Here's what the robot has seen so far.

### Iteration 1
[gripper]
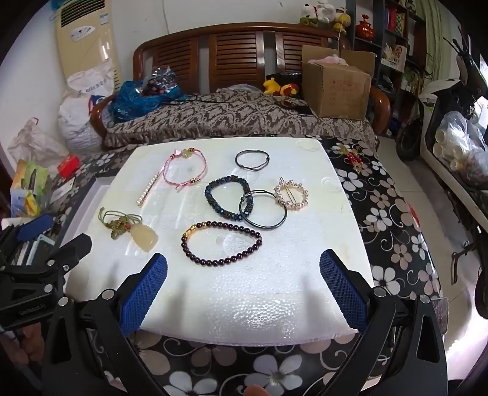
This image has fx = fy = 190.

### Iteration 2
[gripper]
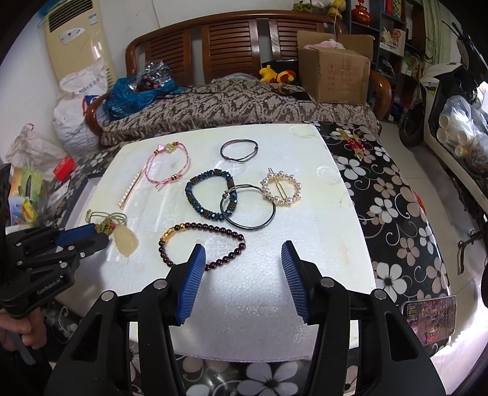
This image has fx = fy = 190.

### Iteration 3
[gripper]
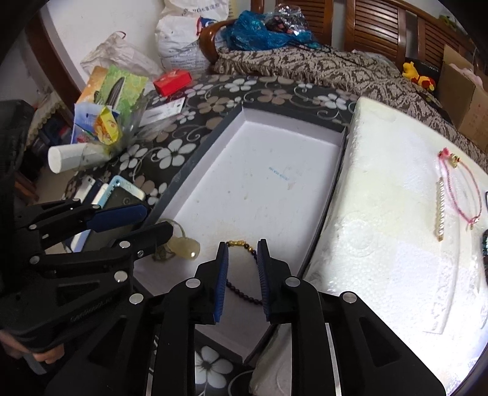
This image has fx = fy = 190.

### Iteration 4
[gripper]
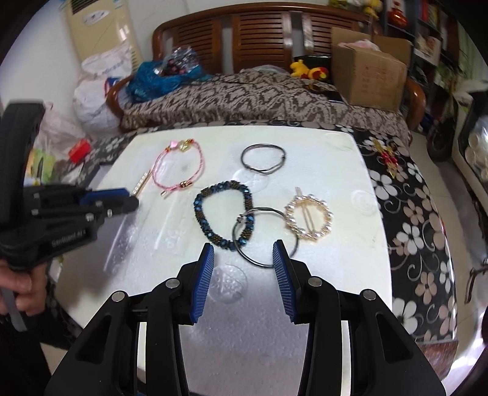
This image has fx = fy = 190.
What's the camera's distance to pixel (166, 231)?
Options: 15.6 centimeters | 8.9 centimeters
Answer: 15.6 centimeters
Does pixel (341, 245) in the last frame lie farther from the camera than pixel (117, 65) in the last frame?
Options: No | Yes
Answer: No
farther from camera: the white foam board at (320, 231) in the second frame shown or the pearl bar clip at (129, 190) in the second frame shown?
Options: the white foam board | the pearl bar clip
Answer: the pearl bar clip
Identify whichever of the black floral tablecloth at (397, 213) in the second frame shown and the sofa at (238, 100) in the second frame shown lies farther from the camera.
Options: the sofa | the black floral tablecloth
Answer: the sofa
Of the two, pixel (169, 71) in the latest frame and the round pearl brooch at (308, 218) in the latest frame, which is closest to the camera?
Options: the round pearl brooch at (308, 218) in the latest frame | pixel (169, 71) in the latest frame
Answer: the round pearl brooch at (308, 218) in the latest frame
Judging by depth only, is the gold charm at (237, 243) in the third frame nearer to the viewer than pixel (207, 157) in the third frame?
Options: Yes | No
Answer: Yes
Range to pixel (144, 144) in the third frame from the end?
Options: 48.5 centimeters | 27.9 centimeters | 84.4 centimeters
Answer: 27.9 centimeters
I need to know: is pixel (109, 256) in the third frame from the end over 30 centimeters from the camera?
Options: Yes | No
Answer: No
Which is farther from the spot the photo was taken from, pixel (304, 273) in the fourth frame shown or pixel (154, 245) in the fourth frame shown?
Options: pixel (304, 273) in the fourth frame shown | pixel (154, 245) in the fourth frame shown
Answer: pixel (154, 245) in the fourth frame shown
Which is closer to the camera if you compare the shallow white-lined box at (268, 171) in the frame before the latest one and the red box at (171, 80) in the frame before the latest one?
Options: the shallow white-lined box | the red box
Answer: the shallow white-lined box
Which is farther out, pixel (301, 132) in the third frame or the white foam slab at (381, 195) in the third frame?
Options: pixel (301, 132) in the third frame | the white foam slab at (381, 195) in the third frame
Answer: pixel (301, 132) in the third frame
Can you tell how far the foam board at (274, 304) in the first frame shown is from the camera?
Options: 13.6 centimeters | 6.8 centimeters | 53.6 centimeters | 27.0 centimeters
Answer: 13.6 centimeters
